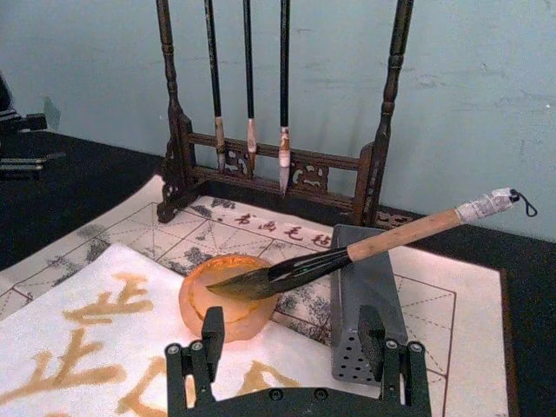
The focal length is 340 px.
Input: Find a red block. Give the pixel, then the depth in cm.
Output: not in view
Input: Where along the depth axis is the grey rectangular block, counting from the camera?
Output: 25.5 centimeters
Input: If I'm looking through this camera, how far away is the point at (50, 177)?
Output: 58.5 centimeters
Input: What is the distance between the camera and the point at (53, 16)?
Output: 61.9 centimeters
